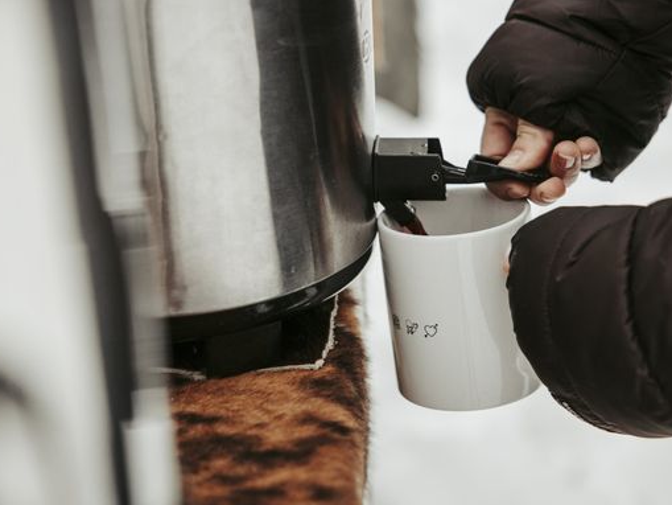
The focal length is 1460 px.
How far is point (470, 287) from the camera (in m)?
0.745
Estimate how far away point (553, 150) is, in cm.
83.6
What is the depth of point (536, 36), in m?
0.849
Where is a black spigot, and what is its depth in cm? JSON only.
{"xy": [428, 175], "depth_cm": 75.7}
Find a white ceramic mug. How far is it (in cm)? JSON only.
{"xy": [454, 303], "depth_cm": 74.7}
